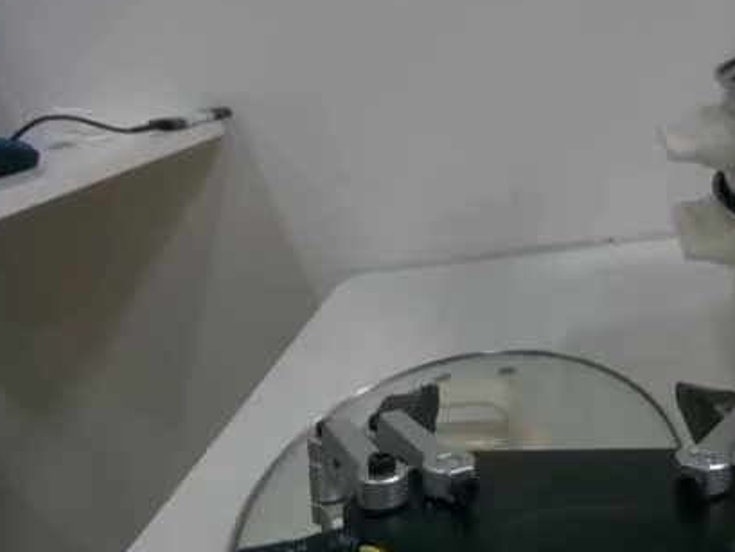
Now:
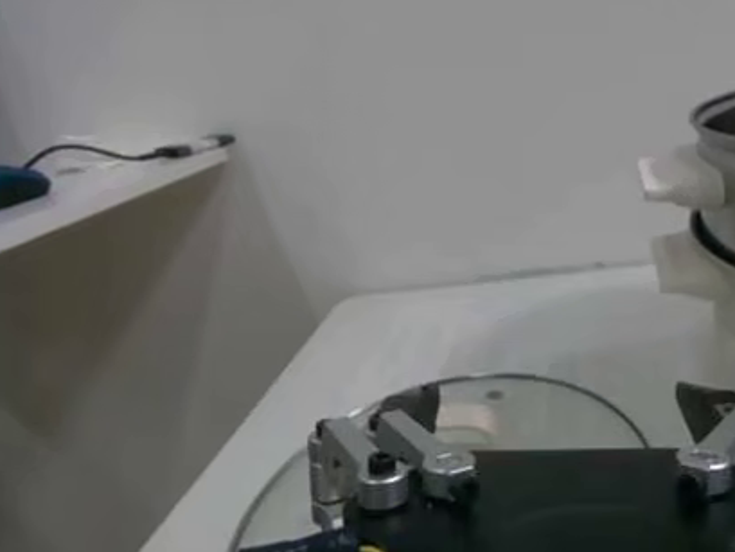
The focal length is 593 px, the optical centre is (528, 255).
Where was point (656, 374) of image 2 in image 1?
[679, 349]
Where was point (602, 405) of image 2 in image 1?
[619, 381]
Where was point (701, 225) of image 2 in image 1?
[727, 190]
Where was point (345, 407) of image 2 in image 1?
[353, 387]
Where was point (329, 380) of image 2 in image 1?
[334, 358]
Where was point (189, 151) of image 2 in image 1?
[184, 124]
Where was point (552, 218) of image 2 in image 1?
[561, 192]
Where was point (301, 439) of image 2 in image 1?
[302, 423]
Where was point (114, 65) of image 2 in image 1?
[103, 35]
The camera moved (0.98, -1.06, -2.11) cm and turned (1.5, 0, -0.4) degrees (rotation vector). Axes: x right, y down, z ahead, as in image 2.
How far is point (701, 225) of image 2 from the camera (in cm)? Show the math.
In image 1: (727, 190)
Lens distortion: small
With the camera's turn undone = (727, 190) rotated by (-1.5, 0, 0.4) degrees = (727, 207)
Parallax in x = 727 − 701 = 26 px
Pixels from centre = 727 − 528 = 199 px
Depth = (focal length × move right − pixels from centre × move ahead) / parallax = (593 × 0.98 − 199 × (-2.11)) / 26 = (581.14 − (-419.89)) / 26 = 1001.03 / 26 = 38.5 cm
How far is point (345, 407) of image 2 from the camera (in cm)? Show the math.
In image 1: (353, 387)
Lens distortion: small
With the camera's turn undone = (353, 387) rotated by (-1.5, 0, 0.4) degrees = (351, 402)
Parallax in x = 351 − 345 = 6 px, too small to triangulate
Depth ≈ 52.2 cm
